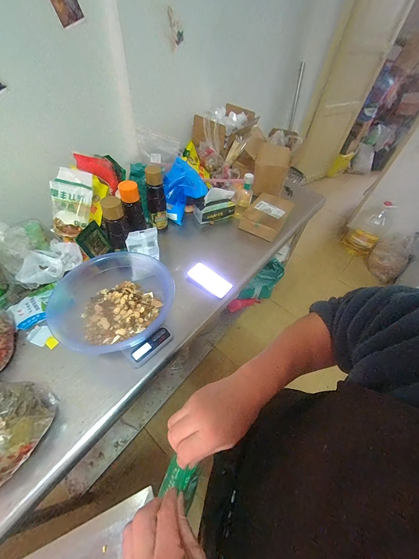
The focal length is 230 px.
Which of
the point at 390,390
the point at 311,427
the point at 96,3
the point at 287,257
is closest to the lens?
the point at 390,390

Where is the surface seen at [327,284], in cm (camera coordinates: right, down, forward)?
(82.9, 3.9, 162.5)

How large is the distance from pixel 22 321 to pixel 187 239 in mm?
631

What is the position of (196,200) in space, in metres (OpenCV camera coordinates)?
(-0.055, -0.326, 0.955)

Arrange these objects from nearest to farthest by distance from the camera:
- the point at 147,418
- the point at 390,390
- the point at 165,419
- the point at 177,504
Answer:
the point at 177,504 → the point at 390,390 → the point at 147,418 → the point at 165,419

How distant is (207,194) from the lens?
3.083 feet

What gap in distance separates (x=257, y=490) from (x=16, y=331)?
26.29 inches

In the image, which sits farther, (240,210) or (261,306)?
(261,306)

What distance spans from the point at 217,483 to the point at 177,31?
4.343ft

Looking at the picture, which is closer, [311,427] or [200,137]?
[311,427]

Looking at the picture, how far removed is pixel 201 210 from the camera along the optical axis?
37.87 inches

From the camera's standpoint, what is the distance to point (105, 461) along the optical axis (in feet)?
2.961

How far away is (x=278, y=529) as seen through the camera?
302 mm

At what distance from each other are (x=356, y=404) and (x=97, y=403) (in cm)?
55.9

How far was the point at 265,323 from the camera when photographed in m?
1.458

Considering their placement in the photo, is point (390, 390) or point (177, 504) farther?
point (390, 390)

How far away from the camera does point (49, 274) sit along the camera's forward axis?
68.5 centimetres

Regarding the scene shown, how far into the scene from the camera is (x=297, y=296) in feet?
5.431

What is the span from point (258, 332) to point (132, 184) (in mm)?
1103

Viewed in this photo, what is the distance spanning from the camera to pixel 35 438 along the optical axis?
1.506 feet

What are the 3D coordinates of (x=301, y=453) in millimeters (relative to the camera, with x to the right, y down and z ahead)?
(140, 264, 350)

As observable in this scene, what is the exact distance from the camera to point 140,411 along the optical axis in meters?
1.020
